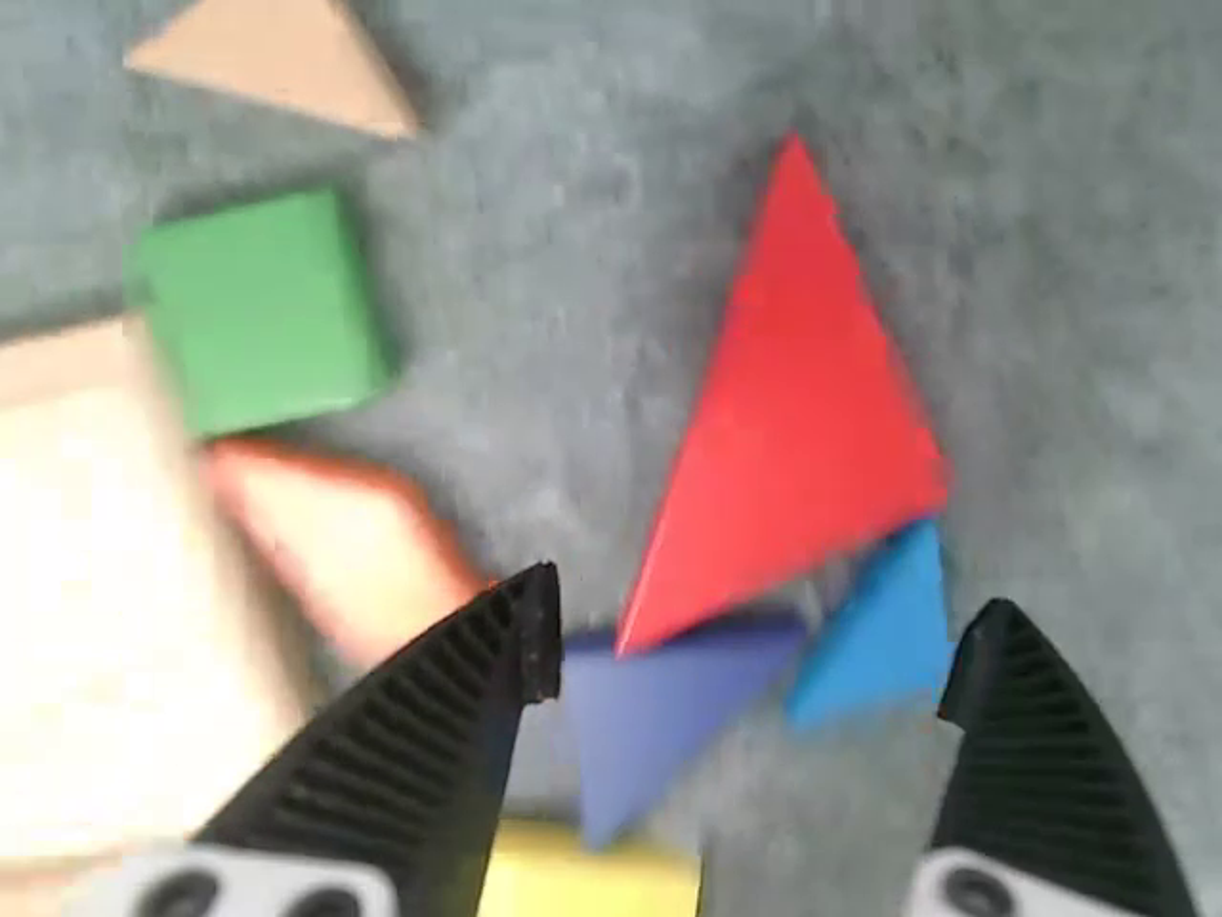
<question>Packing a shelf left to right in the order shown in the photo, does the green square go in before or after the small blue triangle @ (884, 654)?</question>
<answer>before</answer>
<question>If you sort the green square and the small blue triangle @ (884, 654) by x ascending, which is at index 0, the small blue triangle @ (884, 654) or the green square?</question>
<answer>the green square</answer>
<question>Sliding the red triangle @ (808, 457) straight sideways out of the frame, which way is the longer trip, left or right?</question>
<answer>left</answer>
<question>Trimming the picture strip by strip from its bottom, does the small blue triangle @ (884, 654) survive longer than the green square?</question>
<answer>no</answer>
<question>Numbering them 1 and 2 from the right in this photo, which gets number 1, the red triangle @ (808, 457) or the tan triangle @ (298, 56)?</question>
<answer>the red triangle</answer>
